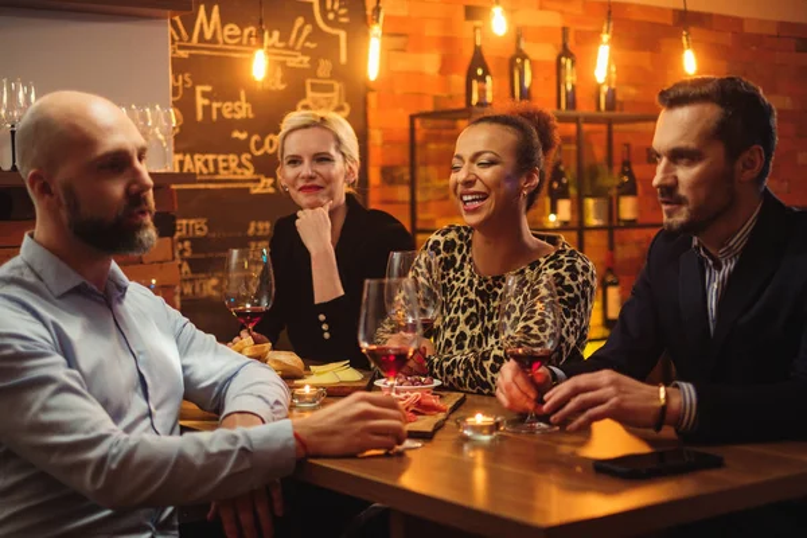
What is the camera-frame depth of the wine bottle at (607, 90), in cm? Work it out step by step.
Edges: (610, 63), (609, 111)
True size across the view ≈ 25.9 cm
Size in the image = √((610 − 609)² + (111 − 63)²) = 48 px
Focal length ≈ 1100 px
Depth = focal length × true size ÷ size in the image = 1100 × 25.9 ÷ 48 = 593.5 cm
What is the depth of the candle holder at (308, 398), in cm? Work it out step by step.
Edges: (291, 396), (326, 396)
True size across the view ≈ 7.1 cm
Size in the image = 326 − 291 = 35 px
Depth = focal length × true size ÷ size in the image = 1100 × 7.1 ÷ 35 = 223.1 cm
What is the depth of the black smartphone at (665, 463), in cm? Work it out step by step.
Edges: (596, 472), (719, 455)
True size across the view ≈ 18.4 cm
Size in the image = √((719 − 596)² + (472 − 455)²) = 124 px
Depth = focal length × true size ÷ size in the image = 1100 × 18.4 ÷ 124 = 163.2 cm
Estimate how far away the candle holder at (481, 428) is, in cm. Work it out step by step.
Edges: (456, 423), (501, 426)
True size across the view ≈ 7.6 cm
Size in the image = √((501 − 456)² + (426 − 423)²) = 45 px
Depth = focal length × true size ÷ size in the image = 1100 × 7.6 ÷ 45 = 185.8 cm
